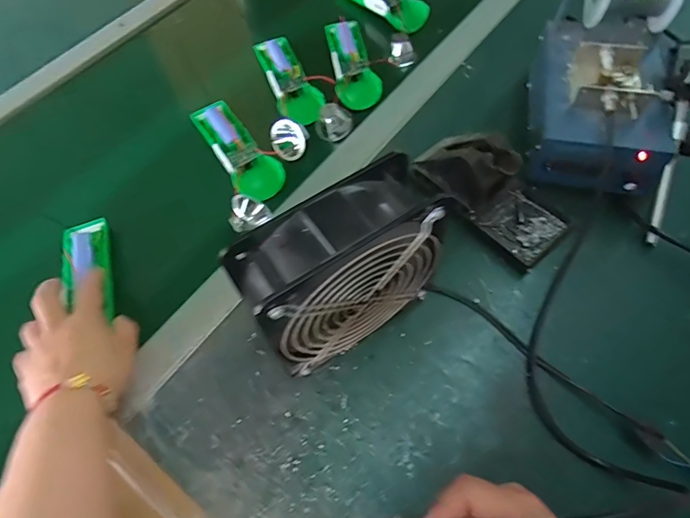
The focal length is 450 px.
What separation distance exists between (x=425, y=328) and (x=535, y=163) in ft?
0.629

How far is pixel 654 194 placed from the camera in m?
0.407

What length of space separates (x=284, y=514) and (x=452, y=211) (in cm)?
29.5

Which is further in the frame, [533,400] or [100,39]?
[100,39]

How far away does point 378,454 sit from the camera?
0.348 metres

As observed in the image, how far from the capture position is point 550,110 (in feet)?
1.348

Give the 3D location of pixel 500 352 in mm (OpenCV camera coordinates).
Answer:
(133, 80, 385)

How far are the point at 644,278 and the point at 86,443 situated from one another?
45.7 centimetres

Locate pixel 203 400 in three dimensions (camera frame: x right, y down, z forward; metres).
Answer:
(-0.119, 0.118, 0.378)

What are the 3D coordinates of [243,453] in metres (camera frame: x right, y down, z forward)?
(-0.080, 0.154, 0.357)

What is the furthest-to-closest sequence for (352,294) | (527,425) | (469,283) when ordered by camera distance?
(469,283) > (527,425) > (352,294)

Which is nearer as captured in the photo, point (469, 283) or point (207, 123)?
point (469, 283)

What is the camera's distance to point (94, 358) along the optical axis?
0.334m

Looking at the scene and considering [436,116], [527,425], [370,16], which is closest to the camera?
[527,425]

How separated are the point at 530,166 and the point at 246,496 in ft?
1.257

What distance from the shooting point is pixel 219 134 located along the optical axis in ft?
1.615

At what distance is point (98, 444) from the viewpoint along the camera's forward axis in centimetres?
28.3

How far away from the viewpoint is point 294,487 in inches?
13.47

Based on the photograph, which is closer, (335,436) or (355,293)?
(355,293)

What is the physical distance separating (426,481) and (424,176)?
27.5 centimetres

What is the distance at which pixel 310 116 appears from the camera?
0.519 m

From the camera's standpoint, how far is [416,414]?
0.363 m

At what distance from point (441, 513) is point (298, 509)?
0.392 ft
